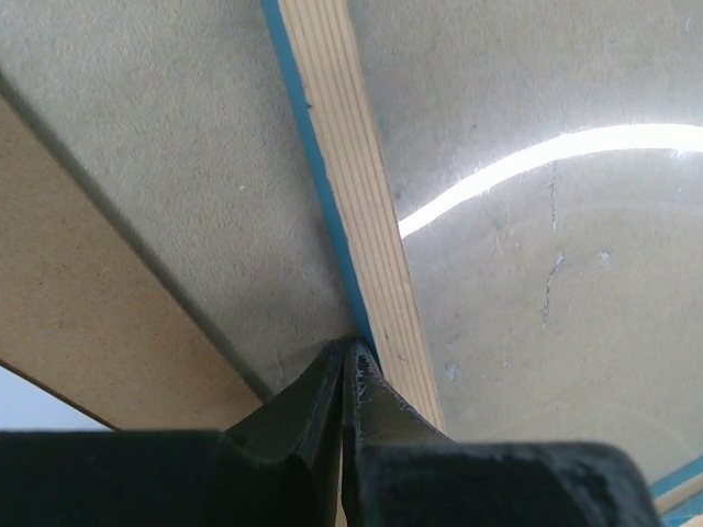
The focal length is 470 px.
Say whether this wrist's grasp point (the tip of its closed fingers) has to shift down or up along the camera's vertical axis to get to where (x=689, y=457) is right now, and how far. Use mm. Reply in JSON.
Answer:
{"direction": "down", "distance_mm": 76}

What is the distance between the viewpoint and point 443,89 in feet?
0.431

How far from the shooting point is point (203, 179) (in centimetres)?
12.1

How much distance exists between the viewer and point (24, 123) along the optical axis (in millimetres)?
104

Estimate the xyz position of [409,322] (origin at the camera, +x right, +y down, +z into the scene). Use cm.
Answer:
(1.7, 1.7, 13.7)

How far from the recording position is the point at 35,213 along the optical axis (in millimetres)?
110

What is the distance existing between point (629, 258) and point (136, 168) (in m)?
0.170

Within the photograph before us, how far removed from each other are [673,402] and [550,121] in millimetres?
161

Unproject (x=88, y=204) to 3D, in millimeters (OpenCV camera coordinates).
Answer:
(-61, -14, 112)

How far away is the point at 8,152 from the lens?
0.342 ft

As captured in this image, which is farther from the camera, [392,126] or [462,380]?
[462,380]

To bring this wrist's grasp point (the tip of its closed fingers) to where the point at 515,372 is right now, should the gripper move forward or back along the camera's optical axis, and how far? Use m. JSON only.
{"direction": "forward", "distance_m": 0.029}

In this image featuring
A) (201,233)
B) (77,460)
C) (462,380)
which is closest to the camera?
(77,460)

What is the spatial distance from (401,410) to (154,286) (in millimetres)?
73

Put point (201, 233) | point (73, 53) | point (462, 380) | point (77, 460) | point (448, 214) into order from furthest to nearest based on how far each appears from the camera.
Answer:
point (462, 380)
point (448, 214)
point (201, 233)
point (73, 53)
point (77, 460)

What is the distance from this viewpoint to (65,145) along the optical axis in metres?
0.109

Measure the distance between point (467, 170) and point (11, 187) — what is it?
0.382ft

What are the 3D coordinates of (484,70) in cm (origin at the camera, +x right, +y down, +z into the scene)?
(3.8, -5.5, 13.3)

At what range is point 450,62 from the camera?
12.9cm

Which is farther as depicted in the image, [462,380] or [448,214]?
[462,380]

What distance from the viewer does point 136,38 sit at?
107 millimetres

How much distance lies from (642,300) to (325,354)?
0.452 ft

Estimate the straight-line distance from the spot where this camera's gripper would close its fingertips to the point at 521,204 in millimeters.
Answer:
73

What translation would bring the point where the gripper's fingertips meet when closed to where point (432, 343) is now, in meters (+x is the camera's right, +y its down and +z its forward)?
(0.029, 0.001, 0.012)

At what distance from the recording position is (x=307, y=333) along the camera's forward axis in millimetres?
145

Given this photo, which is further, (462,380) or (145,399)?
(462,380)

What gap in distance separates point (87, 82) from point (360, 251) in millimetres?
74
